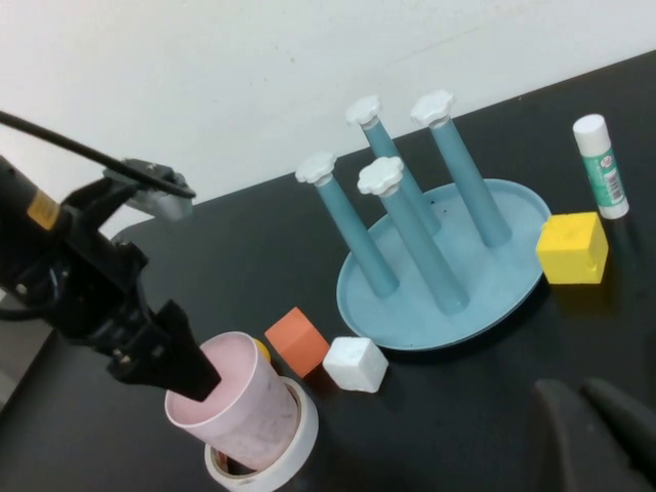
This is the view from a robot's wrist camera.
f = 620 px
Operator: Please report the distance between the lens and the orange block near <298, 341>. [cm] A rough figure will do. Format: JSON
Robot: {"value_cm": 43}
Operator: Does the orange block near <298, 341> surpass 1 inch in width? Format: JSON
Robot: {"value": true}
